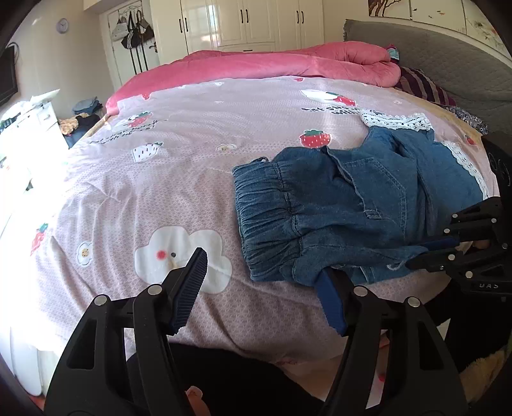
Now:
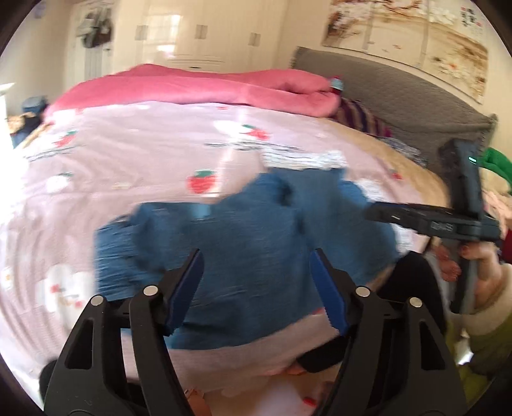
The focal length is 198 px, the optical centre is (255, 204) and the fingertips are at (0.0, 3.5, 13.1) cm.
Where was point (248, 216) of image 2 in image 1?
[385, 163]
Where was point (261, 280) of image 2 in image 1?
[402, 228]
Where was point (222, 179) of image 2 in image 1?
[334, 136]
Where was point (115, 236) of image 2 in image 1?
[260, 170]
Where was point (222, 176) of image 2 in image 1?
[332, 134]
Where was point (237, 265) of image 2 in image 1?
[385, 210]
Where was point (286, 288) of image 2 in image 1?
[416, 239]
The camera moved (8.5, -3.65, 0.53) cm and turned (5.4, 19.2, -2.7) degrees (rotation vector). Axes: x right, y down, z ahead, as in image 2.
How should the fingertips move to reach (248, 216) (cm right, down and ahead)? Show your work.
Match in image 1: (385, 163)
Lens distortion: too large to triangulate
Depth ≈ 23.5 cm
Right of the camera = (x − centre x) × depth ÷ focal length = (248 − 255) × 23.5 ÷ 198 = -0.8 cm
Down from the camera = (y − centre y) × depth ÷ focal length = (216 − 204) × 23.5 ÷ 198 = 1.4 cm
From the fingertips = (right, down, depth) − fingertips = (-0.8, 1.4, 23.5) − (0.0, 3.5, 13.1) = (-0.8, -2.1, 10.4) cm
Between the fingers? no
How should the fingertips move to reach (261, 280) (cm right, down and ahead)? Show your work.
Match in image 1: (402, 228)
Lens distortion: too large to triangulate
Depth ≈ 19.0 cm
Right of the camera ≈ 0.6 cm
Down from the camera ≈ 7.7 cm
From the fingertips = (right, down, depth) − fingertips = (0.6, 7.7, 19.0) − (0.0, 3.5, 13.1) = (0.6, 4.2, 5.9) cm
Between the fingers? no
